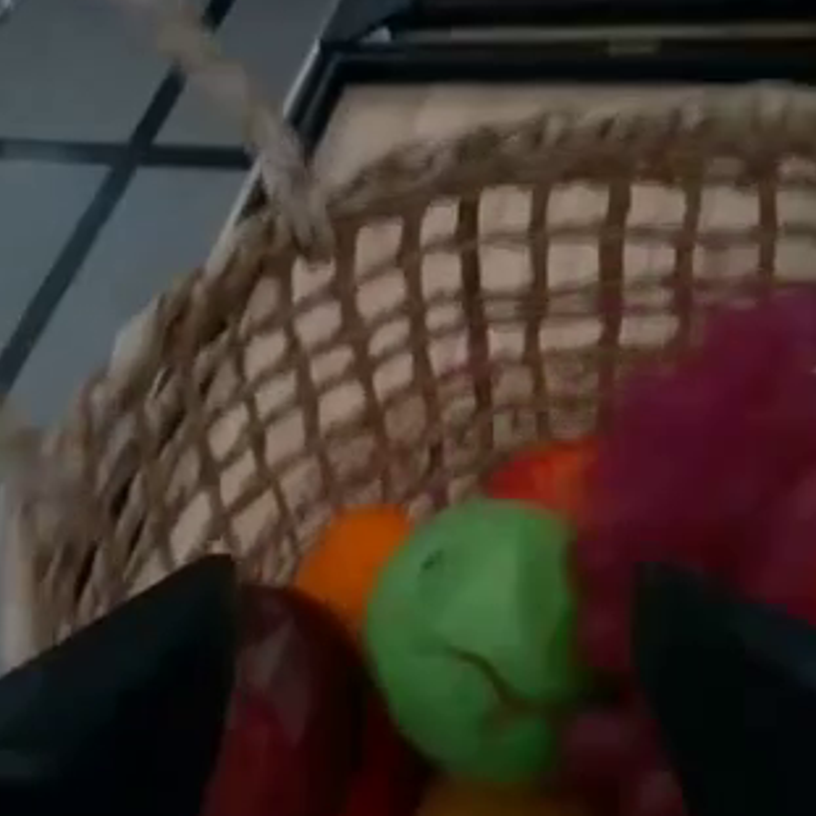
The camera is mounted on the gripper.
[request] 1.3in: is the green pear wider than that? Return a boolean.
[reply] true
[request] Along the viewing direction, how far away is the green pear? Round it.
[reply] 9in
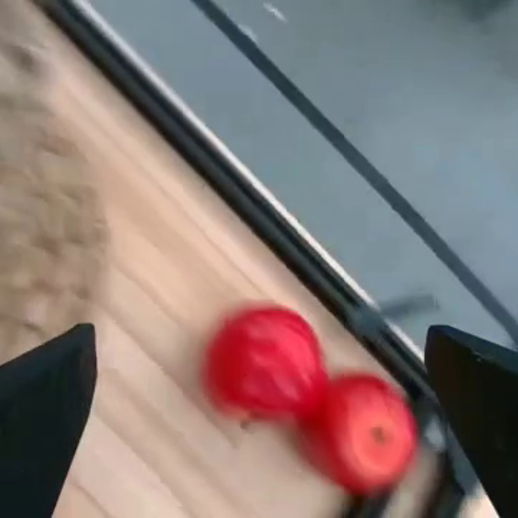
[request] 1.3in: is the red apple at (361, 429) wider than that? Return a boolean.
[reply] true
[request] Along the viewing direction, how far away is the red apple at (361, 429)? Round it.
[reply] 12in
